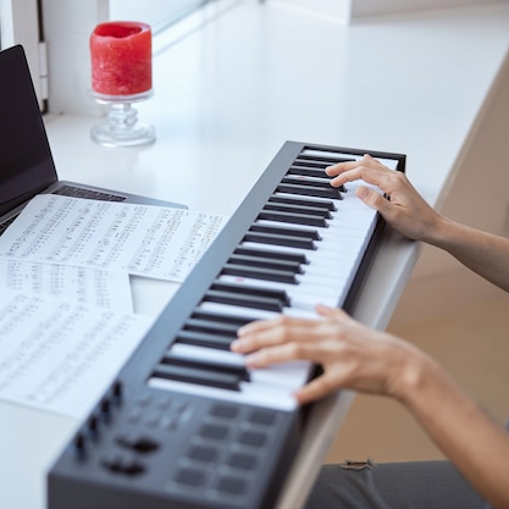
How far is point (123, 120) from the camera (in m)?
1.577
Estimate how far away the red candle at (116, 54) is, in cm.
152.2
